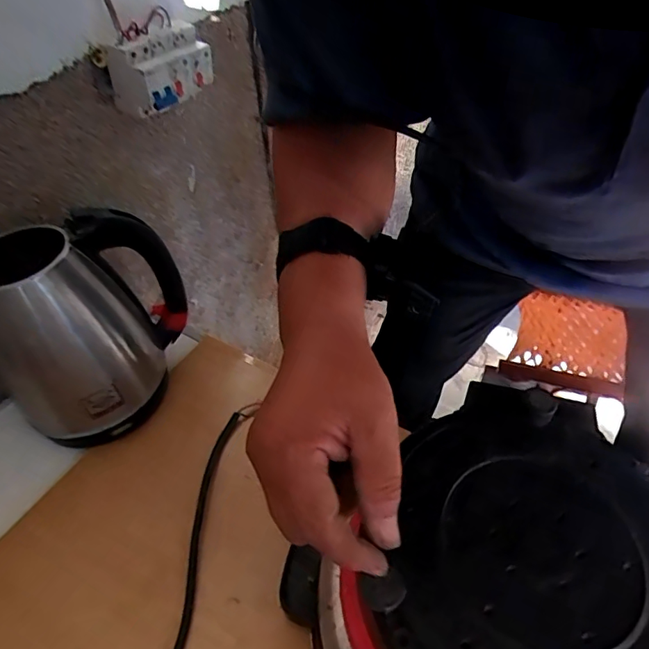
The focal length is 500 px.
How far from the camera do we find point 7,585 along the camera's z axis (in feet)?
1.47

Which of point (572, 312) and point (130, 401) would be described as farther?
point (572, 312)

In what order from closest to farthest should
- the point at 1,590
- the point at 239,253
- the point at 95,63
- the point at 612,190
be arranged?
1. the point at 612,190
2. the point at 1,590
3. the point at 95,63
4. the point at 239,253

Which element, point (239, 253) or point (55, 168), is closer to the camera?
point (55, 168)

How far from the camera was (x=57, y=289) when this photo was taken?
0.44 m

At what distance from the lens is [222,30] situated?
681mm

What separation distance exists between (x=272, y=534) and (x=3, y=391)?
39.0 cm

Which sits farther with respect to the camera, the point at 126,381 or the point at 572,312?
the point at 572,312

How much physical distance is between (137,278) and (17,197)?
8.17 inches

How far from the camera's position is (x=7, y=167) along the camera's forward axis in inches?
20.37

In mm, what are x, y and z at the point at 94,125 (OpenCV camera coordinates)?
(-271, -235, 588)

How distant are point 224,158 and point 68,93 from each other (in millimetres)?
285

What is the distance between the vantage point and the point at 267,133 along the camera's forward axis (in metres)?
0.83

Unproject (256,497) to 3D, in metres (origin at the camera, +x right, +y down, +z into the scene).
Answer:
(-0.069, 0.173, 0.499)

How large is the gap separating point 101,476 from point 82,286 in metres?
0.21

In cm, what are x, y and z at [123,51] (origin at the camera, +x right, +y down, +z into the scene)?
(-21.0, -28.5, 52.0)

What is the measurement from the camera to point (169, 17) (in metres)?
0.56

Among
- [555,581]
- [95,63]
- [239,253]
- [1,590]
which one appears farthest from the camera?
[239,253]

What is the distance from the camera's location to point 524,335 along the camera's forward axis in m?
0.96

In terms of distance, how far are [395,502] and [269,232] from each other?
0.82 metres

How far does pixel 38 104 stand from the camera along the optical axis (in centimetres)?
51.7

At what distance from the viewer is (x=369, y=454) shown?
256mm

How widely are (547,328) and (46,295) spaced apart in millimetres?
870
